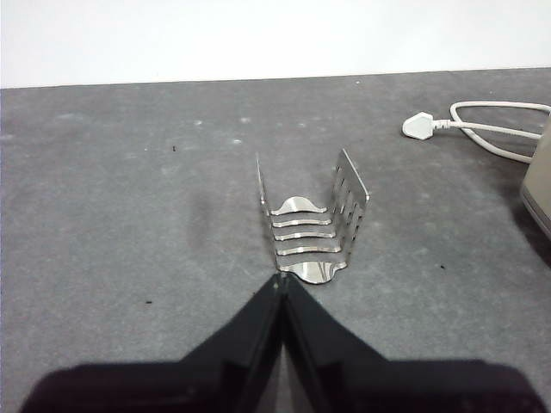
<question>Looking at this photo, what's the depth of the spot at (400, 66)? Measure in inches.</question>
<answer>30.0 inches</answer>
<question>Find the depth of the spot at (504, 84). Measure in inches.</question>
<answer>27.6 inches</answer>
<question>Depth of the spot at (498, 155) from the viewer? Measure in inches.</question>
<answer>18.4 inches</answer>
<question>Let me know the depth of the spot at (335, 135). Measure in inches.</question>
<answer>20.2 inches</answer>
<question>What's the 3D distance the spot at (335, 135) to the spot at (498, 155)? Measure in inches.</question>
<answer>7.7 inches</answer>
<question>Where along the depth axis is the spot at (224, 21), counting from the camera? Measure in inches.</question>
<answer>26.1 inches</answer>
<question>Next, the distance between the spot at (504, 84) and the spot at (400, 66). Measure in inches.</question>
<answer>7.3 inches</answer>
